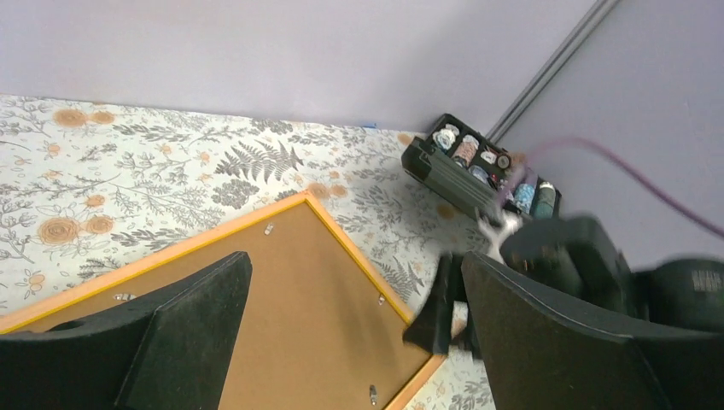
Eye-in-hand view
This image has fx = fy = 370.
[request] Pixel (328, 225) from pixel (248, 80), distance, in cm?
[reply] 28.8 cm
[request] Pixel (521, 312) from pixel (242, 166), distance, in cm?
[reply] 57.9 cm
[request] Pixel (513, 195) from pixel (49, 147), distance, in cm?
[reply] 79.4 cm
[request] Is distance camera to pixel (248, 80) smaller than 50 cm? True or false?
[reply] False
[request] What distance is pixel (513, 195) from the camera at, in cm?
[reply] 76.4 cm
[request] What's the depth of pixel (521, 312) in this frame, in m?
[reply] 0.096 m
